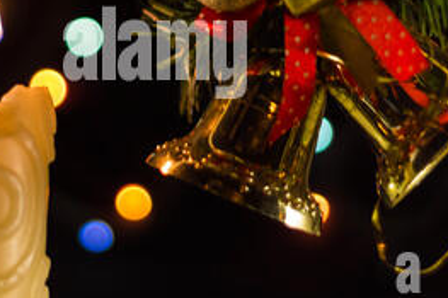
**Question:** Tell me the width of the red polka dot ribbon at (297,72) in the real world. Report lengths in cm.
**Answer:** approx. 1.0 centimetres

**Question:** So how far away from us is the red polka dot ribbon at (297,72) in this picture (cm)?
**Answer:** approx. 35.5 centimetres

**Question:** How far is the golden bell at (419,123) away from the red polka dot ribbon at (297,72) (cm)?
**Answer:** approx. 4.3 centimetres

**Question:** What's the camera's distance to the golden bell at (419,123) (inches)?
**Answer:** approx. 14.2 inches

